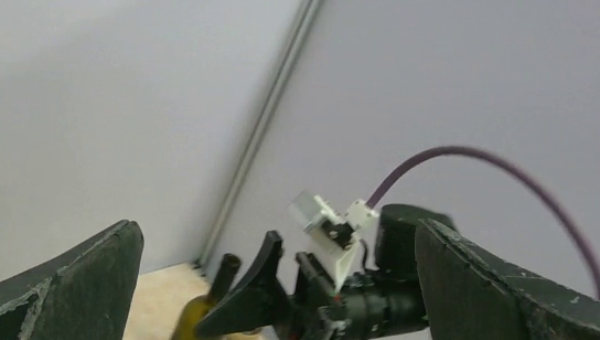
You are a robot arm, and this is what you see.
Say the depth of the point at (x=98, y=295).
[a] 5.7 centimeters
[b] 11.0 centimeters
[b]
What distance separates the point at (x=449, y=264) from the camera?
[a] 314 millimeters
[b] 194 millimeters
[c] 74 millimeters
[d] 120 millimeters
[d]
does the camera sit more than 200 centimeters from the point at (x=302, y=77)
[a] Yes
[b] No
[b]
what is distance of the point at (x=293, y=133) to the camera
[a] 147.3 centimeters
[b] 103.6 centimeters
[b]
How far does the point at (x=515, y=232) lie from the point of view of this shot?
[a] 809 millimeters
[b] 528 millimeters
[a]
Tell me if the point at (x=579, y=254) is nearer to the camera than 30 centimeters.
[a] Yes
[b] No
[b]
